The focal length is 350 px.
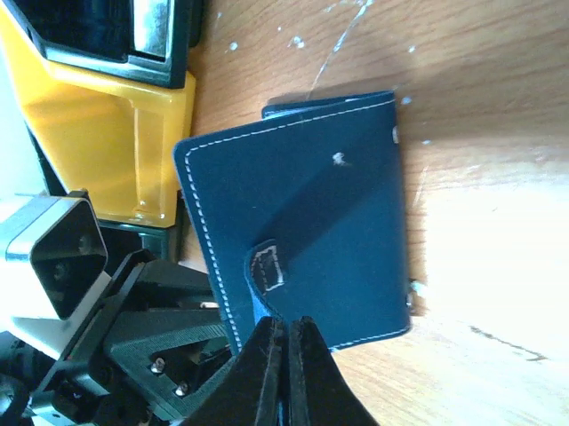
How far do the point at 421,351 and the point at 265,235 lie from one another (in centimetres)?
10.1

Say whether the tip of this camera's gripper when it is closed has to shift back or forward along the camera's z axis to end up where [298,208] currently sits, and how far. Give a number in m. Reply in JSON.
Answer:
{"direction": "forward", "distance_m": 0.032}

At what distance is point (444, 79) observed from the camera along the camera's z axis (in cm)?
11.4

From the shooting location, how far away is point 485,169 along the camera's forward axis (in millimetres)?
115

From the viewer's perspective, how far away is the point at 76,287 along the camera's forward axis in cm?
15.9

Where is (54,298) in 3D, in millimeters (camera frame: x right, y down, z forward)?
(-98, 37, 146)

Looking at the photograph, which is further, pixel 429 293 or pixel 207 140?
pixel 429 293

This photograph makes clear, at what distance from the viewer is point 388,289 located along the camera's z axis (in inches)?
5.74

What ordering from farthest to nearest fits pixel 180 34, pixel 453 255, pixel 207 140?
pixel 180 34 → pixel 453 255 → pixel 207 140

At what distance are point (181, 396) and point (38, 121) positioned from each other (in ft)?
0.859

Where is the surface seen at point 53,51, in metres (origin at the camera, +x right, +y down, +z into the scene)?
(-0.113, -0.078, 0.168)

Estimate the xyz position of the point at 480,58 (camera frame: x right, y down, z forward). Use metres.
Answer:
(0.059, -0.046, 0.104)

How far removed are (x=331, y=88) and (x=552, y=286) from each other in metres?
0.109

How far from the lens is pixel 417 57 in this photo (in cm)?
11.8

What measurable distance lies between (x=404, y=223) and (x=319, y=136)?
2.07 inches

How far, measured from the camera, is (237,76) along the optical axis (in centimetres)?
19.2

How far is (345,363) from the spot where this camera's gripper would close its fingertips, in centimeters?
14.2

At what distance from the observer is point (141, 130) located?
20.7 centimetres

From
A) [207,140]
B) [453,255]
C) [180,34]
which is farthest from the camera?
[180,34]

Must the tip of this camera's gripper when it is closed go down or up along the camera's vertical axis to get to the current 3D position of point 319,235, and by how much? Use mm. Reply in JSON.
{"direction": "up", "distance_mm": 23}

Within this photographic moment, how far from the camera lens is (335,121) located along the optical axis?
4.78 inches

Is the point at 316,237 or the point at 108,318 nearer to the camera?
the point at 316,237

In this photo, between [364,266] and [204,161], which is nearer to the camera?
[204,161]

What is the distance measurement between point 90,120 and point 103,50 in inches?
6.38

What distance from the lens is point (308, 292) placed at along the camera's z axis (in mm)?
140

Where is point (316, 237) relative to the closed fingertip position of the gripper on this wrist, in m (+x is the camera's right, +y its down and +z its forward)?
(0.011, -0.023, 0.038)
